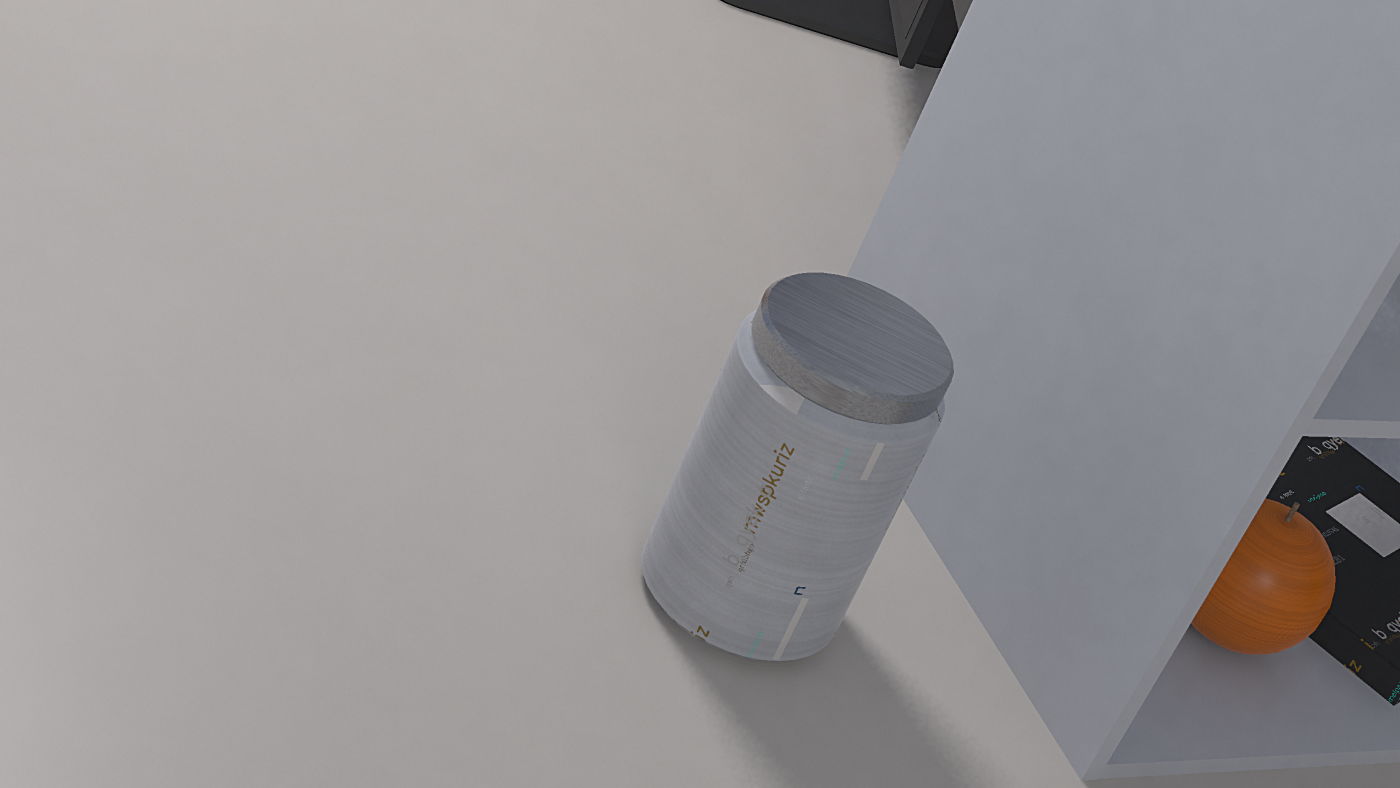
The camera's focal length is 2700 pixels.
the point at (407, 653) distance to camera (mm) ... 1051
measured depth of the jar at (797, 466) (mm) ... 1058
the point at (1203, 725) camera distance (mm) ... 1179
